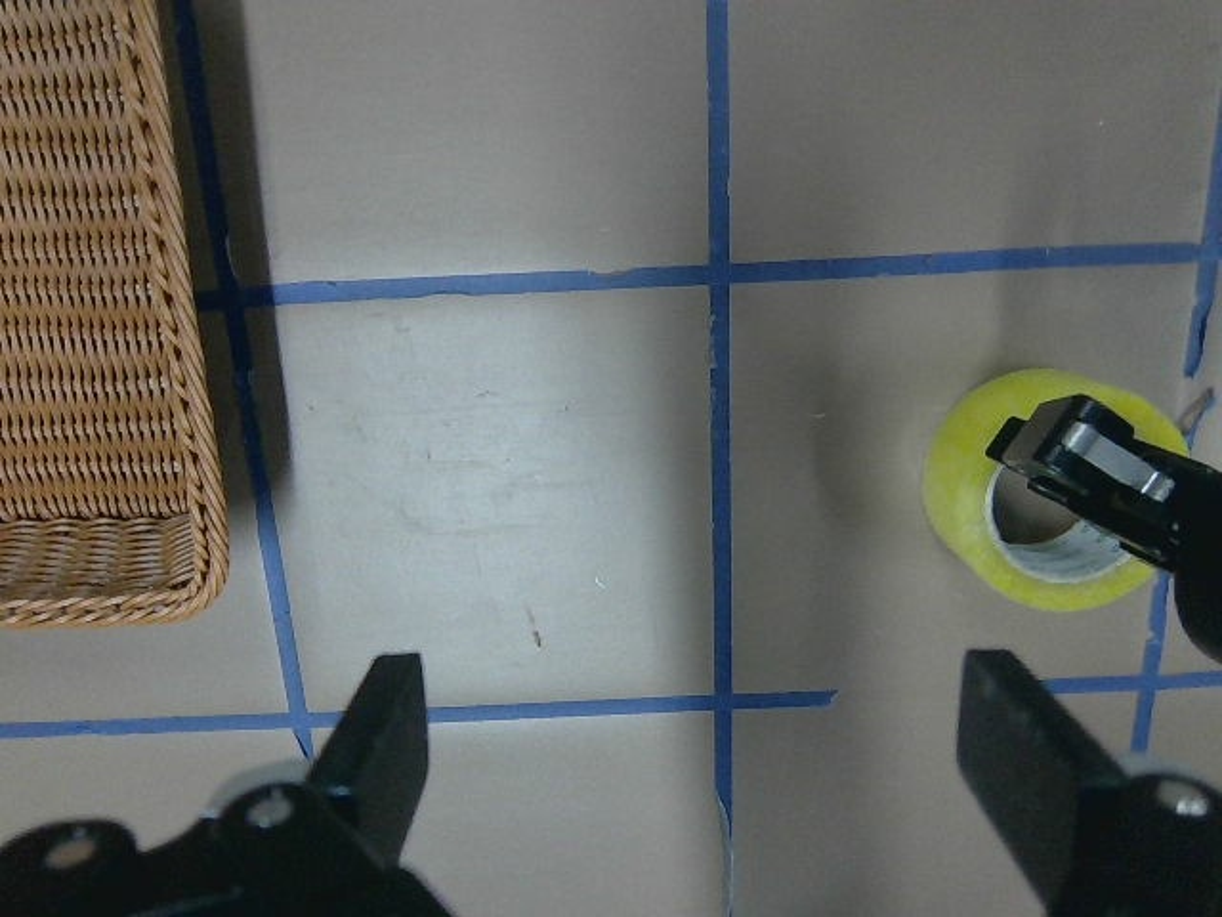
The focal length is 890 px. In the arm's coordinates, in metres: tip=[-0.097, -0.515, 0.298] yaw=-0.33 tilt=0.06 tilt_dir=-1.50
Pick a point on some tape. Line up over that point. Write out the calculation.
Tape: at (1075, 572)
Where the gripper would land: (647, 378)
Gap right in the image: about 0.203 m
Gap up in the image: about -0.091 m
Image right, in the arm's axes = (cos(yaw), sin(yaw)) = (cos(-0.33), sin(-0.33)) = (0.946, -0.324)
Image up, in the arm's axes = (-sin(yaw), cos(yaw)) = (0.324, 0.946)
Move = gap right * image right + gap up * image up = 0.203 * (0.946, -0.324) + (-0.091) * (0.324, 0.946) = (0.163, -0.152) m
Target = tip + move = (-0.097, -0.515) + (0.163, -0.152) = (0.066, -0.667) m
Distance to move = sqrt(0.163^2 + (-0.152)^2) = 0.223 m
Already lined up (within 0.02 m)? 0.223 >= 0.02, so no
